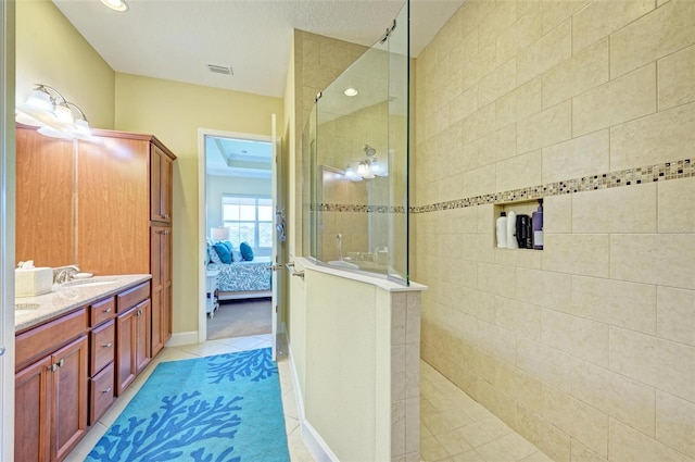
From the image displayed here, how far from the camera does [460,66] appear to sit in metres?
2.09

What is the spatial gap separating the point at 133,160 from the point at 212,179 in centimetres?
469

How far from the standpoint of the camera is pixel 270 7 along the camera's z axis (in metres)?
1.98

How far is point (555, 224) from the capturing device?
4.72 ft

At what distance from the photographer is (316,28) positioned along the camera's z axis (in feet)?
7.30

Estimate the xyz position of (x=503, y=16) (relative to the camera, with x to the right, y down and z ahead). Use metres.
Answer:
(0.99, -1.35, 1.73)

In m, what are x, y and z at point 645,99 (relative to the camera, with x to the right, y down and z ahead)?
(1.21, -0.53, 1.11)

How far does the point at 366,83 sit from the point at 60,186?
2.37 m

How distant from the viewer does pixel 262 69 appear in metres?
2.69

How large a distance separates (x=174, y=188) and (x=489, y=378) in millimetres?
3334

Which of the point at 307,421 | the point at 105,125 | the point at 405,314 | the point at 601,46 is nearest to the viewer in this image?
the point at 405,314

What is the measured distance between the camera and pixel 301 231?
2.32m

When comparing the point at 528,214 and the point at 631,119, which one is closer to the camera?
the point at 631,119

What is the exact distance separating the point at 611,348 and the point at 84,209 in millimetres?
3453

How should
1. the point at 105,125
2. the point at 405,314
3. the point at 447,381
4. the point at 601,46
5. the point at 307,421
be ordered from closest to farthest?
1. the point at 405,314
2. the point at 601,46
3. the point at 307,421
4. the point at 447,381
5. the point at 105,125

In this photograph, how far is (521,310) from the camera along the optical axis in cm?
162

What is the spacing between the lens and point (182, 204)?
295 centimetres

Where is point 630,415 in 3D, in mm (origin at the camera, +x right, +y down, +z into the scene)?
(1181, 771, 1141)

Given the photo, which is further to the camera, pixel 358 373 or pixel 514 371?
pixel 514 371

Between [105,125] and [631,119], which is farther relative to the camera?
[105,125]

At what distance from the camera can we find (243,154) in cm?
588

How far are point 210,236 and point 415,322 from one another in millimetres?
6385

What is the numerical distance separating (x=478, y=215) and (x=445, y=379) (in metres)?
1.33
